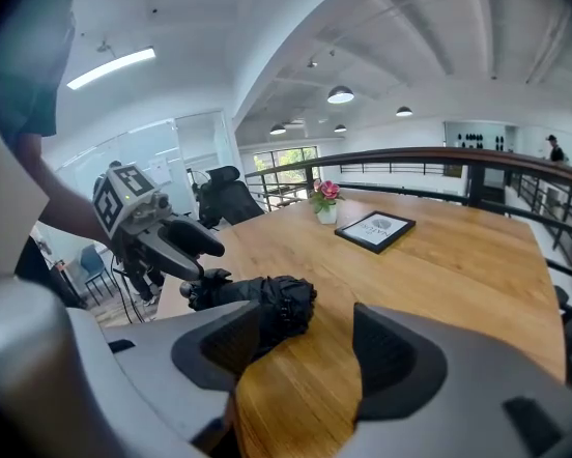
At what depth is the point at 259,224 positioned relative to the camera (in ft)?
2.19

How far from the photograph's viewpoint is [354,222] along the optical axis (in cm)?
46.8

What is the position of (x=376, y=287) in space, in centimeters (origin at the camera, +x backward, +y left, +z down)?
(-23.5, -15.5, 10.3)

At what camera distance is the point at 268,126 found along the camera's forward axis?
4.66m

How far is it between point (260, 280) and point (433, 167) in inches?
227.97

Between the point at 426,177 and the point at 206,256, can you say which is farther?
the point at 426,177

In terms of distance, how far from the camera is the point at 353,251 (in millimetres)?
347

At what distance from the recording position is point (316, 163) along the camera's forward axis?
124.5cm

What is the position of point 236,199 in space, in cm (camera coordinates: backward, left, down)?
(-141.2, 45.1, -26.8)

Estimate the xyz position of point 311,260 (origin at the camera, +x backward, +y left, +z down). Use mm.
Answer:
(-357, -58, 74)

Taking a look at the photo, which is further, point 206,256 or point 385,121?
point 385,121

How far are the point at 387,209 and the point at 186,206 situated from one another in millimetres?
3152

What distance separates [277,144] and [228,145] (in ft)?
8.67

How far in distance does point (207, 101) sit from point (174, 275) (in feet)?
11.25

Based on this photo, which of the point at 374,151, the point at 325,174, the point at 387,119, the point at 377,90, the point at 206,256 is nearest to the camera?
the point at 206,256

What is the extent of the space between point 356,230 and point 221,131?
133.19 inches

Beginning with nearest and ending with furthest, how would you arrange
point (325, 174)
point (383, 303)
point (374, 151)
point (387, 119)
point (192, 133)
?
point (383, 303)
point (374, 151)
point (192, 133)
point (387, 119)
point (325, 174)

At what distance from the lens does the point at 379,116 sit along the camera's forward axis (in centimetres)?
407.6

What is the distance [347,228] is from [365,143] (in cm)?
627.0

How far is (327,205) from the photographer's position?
45.9 centimetres

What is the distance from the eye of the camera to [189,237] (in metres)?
0.25

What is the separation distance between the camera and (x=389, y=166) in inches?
181.21
